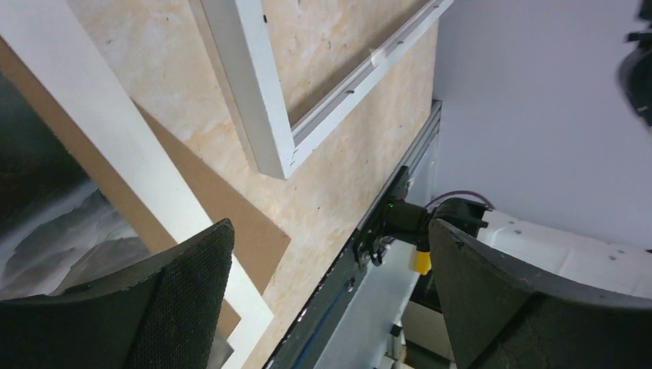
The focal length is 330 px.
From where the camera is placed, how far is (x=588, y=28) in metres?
0.510

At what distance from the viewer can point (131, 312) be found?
0.072m

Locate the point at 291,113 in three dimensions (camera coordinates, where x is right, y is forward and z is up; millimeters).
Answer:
(-33, 268, 57)

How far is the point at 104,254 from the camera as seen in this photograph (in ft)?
0.530

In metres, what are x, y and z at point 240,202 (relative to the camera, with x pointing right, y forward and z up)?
(-0.067, 0.242, -0.013)

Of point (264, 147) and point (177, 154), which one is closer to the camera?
point (177, 154)

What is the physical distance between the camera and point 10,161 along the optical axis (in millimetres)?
122

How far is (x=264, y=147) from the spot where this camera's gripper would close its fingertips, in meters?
0.104

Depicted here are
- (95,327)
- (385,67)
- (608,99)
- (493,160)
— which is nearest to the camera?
(95,327)

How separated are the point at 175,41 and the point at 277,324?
0.281 meters

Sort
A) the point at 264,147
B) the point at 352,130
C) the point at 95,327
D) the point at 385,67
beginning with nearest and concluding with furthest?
the point at 95,327 < the point at 264,147 < the point at 385,67 < the point at 352,130

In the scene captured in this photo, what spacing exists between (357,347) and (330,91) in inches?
20.27

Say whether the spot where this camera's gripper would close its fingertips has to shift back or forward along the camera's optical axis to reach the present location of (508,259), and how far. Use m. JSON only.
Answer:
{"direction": "back", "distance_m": 0.052}

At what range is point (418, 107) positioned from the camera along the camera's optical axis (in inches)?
22.83

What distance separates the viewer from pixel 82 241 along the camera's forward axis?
0.152 m

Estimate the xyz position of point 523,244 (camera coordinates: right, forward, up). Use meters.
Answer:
(0.247, 0.424, -0.077)

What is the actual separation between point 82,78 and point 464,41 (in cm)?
63.2

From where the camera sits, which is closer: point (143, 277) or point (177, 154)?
point (143, 277)

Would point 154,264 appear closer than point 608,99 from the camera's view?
Yes

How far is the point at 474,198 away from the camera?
0.825 m

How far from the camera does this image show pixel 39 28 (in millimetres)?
121

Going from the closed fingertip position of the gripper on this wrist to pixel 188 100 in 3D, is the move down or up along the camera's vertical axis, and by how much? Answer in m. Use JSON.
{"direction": "up", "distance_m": 0.066}

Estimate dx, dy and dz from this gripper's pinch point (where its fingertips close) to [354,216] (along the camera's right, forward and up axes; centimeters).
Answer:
(3.0, 29.9, -2.4)

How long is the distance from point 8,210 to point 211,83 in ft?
0.366

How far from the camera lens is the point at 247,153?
237 mm

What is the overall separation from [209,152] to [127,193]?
0.055m
